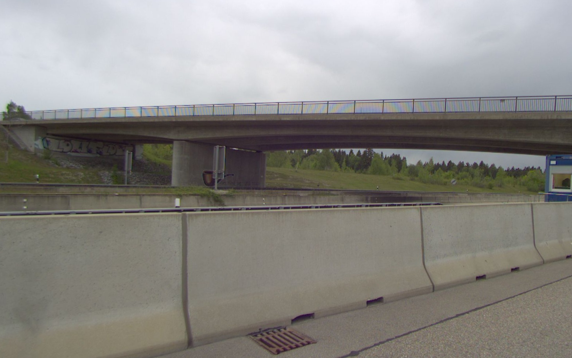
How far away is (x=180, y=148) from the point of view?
144ft

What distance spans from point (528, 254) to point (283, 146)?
143ft

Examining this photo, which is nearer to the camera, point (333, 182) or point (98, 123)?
point (98, 123)

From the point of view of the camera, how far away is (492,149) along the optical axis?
129ft

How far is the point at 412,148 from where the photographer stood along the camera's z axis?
142ft

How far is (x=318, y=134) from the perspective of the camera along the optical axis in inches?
1488

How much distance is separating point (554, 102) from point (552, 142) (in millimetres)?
3505

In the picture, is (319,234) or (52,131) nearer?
(319,234)

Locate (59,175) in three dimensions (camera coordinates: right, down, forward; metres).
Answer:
(-24.45, -0.37, 43.05)

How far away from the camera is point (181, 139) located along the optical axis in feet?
146

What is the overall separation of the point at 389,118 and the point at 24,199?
25.4 metres

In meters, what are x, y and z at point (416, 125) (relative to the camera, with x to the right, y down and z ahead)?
(11.36, -4.43, 32.98)

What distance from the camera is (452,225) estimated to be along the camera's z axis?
5.99 m

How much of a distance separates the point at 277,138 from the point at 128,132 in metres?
18.6

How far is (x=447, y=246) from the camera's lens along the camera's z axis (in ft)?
19.2

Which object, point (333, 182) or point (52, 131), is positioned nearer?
point (52, 131)

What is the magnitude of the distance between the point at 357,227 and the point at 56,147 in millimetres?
60961

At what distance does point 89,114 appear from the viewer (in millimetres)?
48653

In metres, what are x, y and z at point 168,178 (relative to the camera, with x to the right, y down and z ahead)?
(-15.95, -0.14, 53.46)

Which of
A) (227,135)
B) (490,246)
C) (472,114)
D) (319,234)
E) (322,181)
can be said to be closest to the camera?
(319,234)

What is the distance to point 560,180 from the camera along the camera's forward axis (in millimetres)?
19713

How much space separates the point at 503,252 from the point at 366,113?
2985 centimetres

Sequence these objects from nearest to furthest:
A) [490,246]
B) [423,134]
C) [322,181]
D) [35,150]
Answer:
[490,246] → [423,134] → [35,150] → [322,181]
